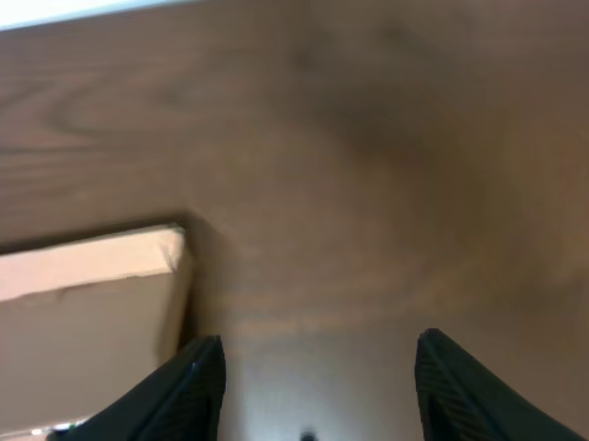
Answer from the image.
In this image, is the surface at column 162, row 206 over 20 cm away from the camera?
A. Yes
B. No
A.
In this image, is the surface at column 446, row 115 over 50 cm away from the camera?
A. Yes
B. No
B.
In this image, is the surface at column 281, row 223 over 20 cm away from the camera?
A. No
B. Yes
B.
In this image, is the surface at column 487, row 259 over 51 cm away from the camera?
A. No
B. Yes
A.
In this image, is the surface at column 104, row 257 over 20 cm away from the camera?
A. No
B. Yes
B.
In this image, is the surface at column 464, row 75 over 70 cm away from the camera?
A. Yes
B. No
B.
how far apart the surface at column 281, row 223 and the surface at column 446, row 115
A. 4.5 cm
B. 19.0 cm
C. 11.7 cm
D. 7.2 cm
B.
